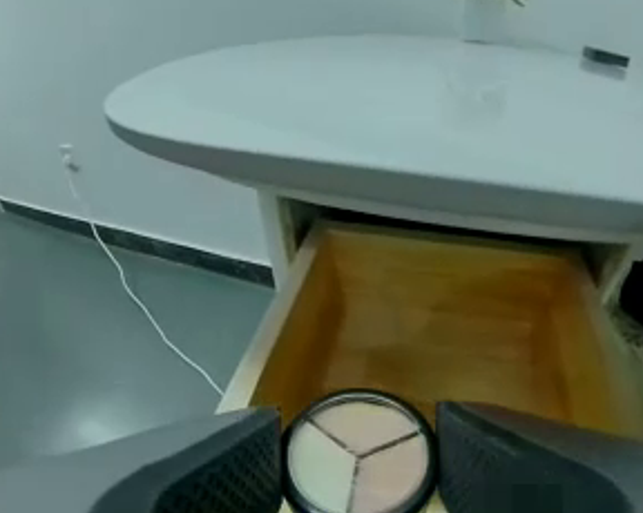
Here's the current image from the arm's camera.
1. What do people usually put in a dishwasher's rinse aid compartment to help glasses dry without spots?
Rinse aid liquid
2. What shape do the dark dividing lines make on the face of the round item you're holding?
A Y shape
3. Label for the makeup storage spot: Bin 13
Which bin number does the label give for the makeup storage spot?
The label gives bin 13.
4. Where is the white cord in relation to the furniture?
The white cord runs down from the wall and across the floor to the left of the table.
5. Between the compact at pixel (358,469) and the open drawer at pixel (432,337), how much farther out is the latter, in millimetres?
Something like 211 mm.
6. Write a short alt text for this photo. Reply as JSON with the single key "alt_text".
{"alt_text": "A gripper holds a round three-part palette in front of an open wooden drawer under a white table."}
